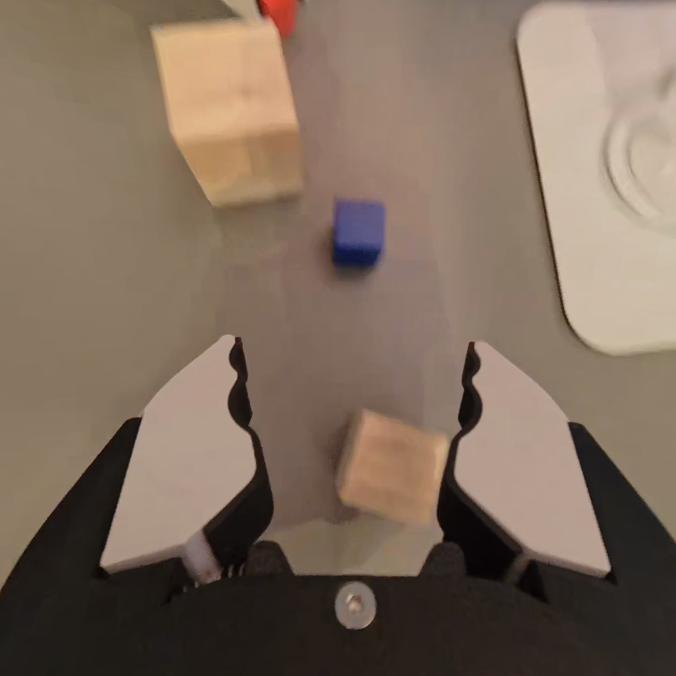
Which sits closer to the camera, the big cube at (226, 107) or the point at (186, 269), in this frame?
[A] the big cube at (226, 107)
[B] the point at (186, 269)
-> [A]
Can you tell if the blue cube at (358, 232) is closer to the camera than the medium wooden cube at (392, 465)?
[A] No
[B] Yes
-> [A]
Estimate depth: the point at (155, 208).
[A] 91.4 cm
[B] 20.0 cm
[C] 42.7 cm
[D] 195.5 cm
-> [B]
I'd like to know the distance between the blue cube at (358, 232) and the medium wooden cube at (392, 465).
[A] 5.7 cm
[B] 11.2 cm
[C] 22.1 cm
[D] 43.6 cm
-> [B]
What is the direct line distance between the point at (131, 235) and the big cube at (226, 107)?
[A] 8.6 cm
[B] 6.0 cm
[C] 12.4 cm
-> [A]
